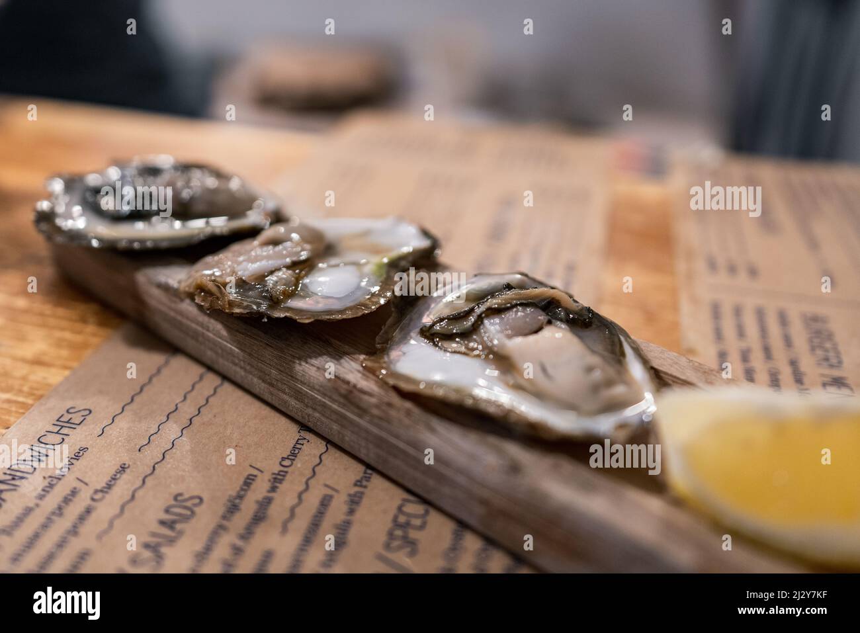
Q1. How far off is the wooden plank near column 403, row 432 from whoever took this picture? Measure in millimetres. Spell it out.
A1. two hundred eighty-three millimetres

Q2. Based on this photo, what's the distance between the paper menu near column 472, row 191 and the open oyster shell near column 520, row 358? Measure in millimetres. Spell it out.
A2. two hundred seventy-five millimetres

